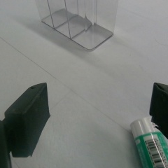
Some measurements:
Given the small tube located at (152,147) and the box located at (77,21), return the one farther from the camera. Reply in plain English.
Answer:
The box is further away.
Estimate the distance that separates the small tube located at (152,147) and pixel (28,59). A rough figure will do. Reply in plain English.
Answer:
They're about 19 cm apart.
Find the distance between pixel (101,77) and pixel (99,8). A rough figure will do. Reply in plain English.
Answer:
Close to 9 cm.
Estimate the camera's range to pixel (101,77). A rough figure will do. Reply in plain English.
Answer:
The depth is 20 cm.
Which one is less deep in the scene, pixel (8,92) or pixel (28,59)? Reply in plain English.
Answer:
Closer: pixel (8,92)
